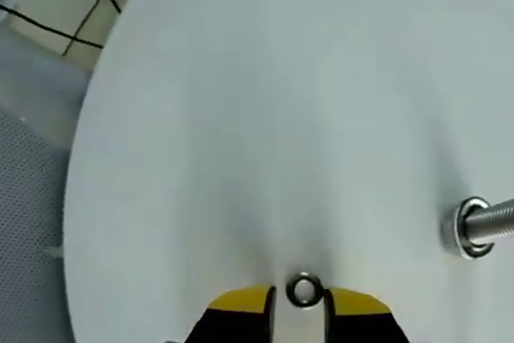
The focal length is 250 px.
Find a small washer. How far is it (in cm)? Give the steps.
Position in the image: (306, 290)
Endpoints: (288, 298), (320, 282)
Size in pixels = √((320 − 288)² + (298 − 282)²) = 36 px
Actual size ≈ 1.7 cm
Distance = focal length × actual size ÷ size in pixels = 250 × 1.7 ÷ 36 = 11.8 cm
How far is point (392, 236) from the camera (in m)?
0.124
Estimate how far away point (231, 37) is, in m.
0.166
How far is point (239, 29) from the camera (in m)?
0.169
